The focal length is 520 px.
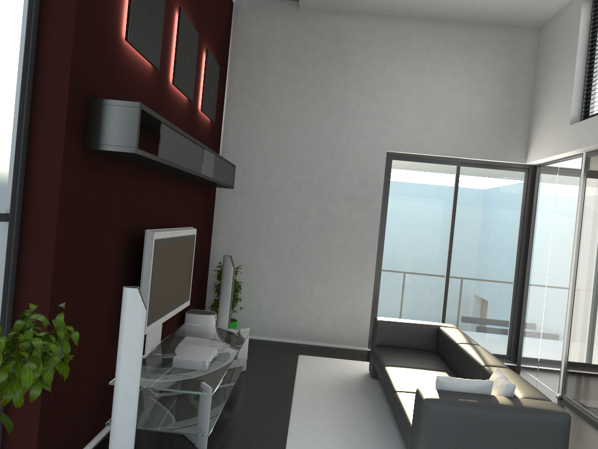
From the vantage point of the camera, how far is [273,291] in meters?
7.04

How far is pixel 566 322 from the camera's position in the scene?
5708 mm

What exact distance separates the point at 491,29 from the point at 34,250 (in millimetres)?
6343

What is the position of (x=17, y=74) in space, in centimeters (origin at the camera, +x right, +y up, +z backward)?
(-146, 78, -269)

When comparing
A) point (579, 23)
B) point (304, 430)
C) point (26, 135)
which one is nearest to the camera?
point (26, 135)

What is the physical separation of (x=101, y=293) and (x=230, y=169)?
3.02 metres

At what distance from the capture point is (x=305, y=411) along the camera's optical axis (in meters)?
4.55

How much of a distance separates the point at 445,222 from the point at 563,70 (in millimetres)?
2306

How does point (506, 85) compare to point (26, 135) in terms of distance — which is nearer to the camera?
point (26, 135)

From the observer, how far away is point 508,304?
7.06m

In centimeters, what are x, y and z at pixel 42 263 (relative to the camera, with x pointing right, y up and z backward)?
(-139, -21, -282)

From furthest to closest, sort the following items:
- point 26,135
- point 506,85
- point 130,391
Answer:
point 506,85 → point 130,391 → point 26,135

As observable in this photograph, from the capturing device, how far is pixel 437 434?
316 cm

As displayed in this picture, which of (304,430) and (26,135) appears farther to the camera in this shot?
(304,430)

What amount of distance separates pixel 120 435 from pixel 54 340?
196 centimetres

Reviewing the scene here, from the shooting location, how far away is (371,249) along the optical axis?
6.99m

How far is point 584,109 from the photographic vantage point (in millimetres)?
5731

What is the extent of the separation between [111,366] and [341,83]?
475cm

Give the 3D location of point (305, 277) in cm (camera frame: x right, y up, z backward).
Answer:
(8, -72, -702)

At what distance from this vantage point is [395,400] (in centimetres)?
406

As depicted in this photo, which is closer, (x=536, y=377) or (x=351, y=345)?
(x=536, y=377)

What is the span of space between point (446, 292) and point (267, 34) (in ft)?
13.9

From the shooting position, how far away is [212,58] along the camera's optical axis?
5874 millimetres
